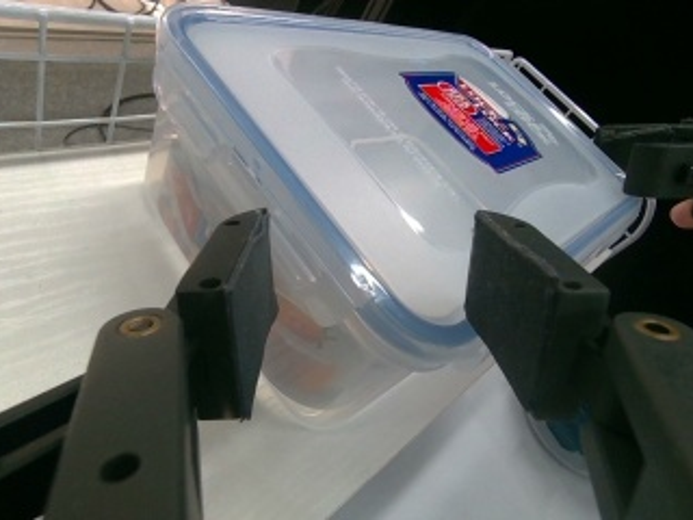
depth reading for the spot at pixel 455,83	205 mm
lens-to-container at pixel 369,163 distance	138 mm
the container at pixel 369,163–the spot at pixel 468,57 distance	130 mm
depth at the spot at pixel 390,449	156 mm
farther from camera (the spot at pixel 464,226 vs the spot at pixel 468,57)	the spot at pixel 468,57
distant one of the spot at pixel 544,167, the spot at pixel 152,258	the spot at pixel 544,167
